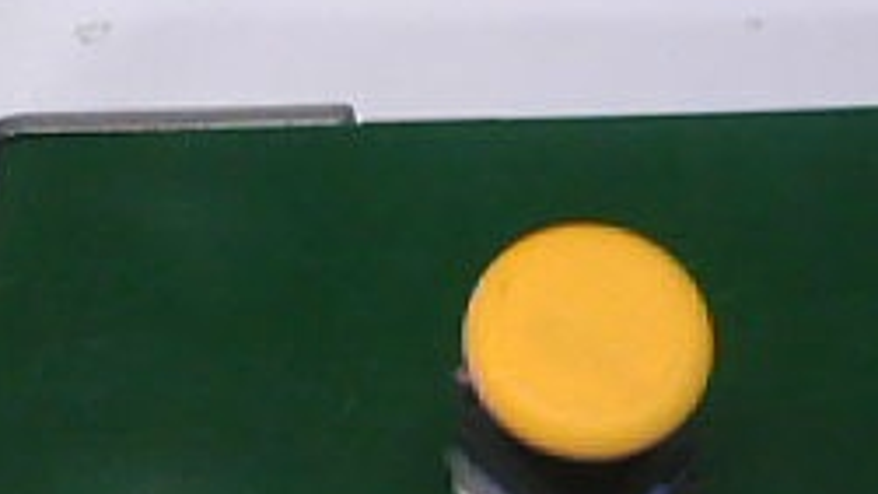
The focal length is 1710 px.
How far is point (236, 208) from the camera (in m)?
0.356
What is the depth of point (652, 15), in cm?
46.7
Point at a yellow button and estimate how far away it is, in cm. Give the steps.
Location: (585, 320)
Edges: (466, 343), (711, 343)
Size in pixels = 711 - 466 = 245 px
Physical size ≈ 4.0 cm
Depth = focal length * physical size / size in pixels = 1710 * 4.0 / 245 = 27.9 cm
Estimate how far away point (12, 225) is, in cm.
35.3
